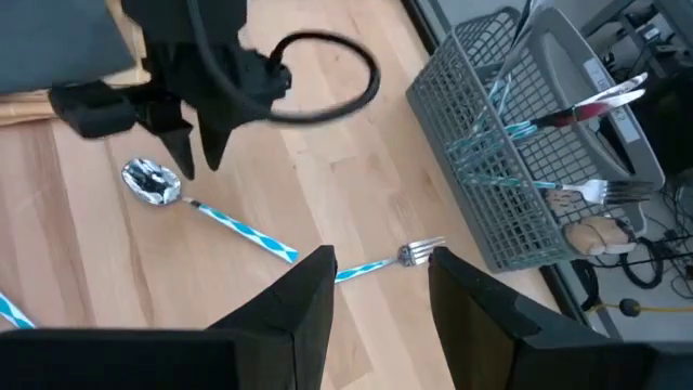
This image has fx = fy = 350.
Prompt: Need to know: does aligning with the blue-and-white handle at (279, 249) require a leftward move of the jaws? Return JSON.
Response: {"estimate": true}

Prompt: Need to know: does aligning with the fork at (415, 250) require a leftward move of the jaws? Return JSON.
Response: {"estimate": false}

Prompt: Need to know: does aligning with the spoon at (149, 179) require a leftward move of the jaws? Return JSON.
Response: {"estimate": true}

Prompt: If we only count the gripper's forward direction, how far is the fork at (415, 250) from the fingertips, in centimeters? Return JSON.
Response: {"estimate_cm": 30.6}

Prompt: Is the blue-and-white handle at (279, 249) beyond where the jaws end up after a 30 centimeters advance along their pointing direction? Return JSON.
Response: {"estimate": false}

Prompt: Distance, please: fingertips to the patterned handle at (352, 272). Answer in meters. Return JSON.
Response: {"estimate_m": 0.315}

